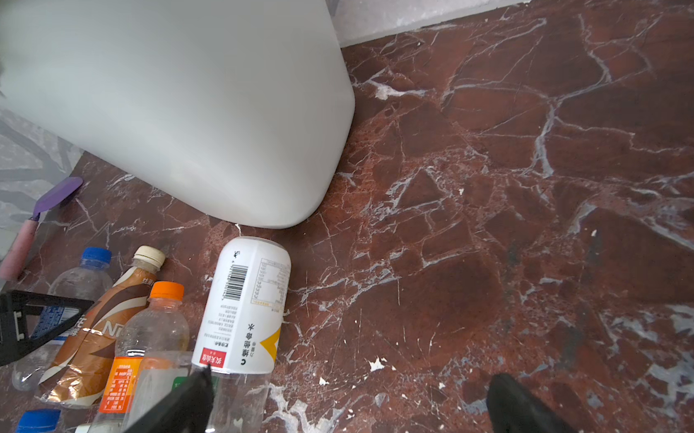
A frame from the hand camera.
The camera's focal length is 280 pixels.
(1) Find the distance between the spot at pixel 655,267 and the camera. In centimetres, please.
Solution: The camera is 19.5 centimetres from the spot at pixel 655,267.
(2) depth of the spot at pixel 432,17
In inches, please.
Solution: Roughly 16.0 inches.
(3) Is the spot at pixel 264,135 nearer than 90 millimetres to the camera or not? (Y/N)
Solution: N
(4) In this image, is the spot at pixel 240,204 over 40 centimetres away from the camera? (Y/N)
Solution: N
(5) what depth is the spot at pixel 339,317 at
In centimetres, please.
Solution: Its depth is about 25.9 centimetres.
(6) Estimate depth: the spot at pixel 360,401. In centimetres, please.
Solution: 22.4 centimetres from the camera.
